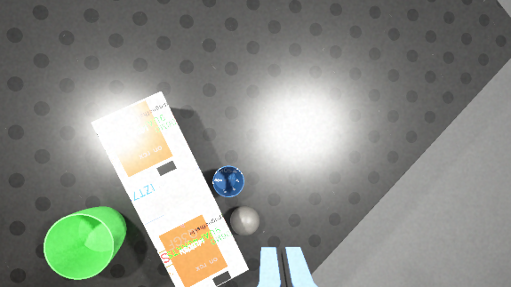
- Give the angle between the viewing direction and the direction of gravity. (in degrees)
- 12°.
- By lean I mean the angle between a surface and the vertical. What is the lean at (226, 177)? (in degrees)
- 90°.
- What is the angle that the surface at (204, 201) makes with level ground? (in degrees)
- 0°.
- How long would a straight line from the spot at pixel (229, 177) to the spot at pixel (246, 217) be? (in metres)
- 0.077 m.
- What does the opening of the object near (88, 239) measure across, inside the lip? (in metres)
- 0.082 m.
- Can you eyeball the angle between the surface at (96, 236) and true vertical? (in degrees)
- 90°.
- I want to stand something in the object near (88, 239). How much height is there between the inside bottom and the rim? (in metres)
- 0.096 m.
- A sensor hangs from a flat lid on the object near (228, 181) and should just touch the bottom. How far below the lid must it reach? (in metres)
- 0.054 m.
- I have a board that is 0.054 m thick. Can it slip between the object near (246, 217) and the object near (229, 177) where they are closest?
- Nope.
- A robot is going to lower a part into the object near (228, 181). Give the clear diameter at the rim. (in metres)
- 0.046 m.
